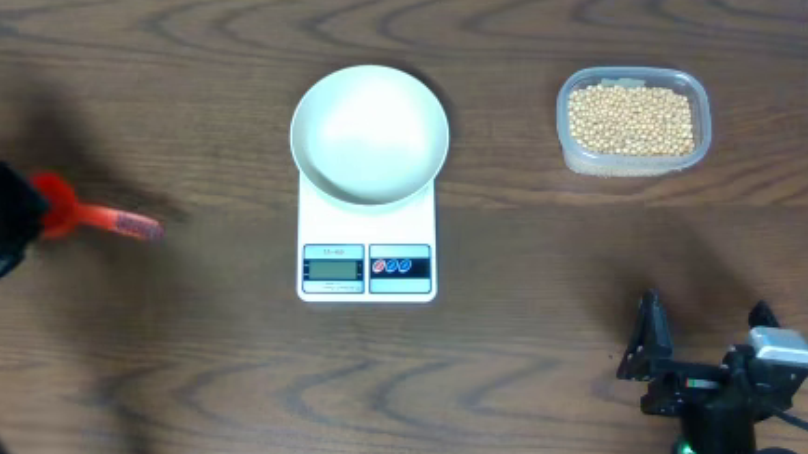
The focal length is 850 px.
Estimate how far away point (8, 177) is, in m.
0.780
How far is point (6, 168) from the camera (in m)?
0.780
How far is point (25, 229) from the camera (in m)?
0.780
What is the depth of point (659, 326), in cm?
71.1
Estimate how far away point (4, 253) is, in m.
0.781
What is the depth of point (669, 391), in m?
0.686
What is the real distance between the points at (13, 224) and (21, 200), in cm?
2.6
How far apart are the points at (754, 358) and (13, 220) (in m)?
0.670
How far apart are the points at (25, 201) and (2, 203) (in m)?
0.026
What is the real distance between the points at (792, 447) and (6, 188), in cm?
67.5
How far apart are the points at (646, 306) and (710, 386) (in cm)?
9.1
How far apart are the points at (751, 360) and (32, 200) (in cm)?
66.1
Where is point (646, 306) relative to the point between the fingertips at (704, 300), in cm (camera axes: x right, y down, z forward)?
-5.4, 0.5, -0.7
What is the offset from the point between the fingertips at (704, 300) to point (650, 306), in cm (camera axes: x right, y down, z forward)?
-5.4, 0.4, -1.6
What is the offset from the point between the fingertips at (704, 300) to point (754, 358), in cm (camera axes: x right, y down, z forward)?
4.3, 5.1, -0.3
